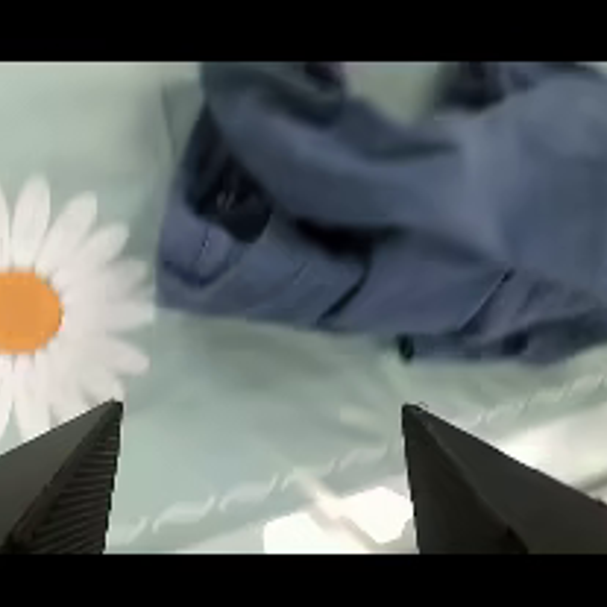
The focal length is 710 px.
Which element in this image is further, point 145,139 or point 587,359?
point 587,359

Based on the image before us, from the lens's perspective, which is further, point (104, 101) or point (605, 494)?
point (605, 494)

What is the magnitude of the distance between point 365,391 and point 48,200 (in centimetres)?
18.9

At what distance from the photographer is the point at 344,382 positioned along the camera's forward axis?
37.6 centimetres

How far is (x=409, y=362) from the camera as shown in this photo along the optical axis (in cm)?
39.6

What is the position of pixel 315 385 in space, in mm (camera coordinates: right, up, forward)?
(6, -43, 367)

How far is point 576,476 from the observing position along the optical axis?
0.47 m

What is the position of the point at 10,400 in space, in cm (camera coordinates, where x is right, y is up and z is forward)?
(-12.5, -4.1, 29.4)

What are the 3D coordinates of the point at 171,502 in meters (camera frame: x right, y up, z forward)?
(-0.063, -0.095, 0.331)

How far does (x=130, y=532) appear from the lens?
0.32m

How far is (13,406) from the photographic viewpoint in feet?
0.97

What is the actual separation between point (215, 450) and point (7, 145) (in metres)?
0.17

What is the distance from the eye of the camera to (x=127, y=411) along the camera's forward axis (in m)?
0.32

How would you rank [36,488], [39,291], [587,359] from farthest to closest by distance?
[587,359]
[39,291]
[36,488]

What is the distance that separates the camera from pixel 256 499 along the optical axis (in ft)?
1.16

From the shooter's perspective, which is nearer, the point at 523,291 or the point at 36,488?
the point at 36,488

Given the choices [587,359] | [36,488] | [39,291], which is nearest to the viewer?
[36,488]

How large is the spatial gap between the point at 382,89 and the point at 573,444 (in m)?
0.26

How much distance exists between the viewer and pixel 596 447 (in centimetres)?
47.3

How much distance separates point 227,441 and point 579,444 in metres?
0.25

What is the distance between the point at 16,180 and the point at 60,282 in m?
0.05

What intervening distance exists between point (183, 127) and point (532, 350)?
23.5 cm

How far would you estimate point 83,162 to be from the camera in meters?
0.31
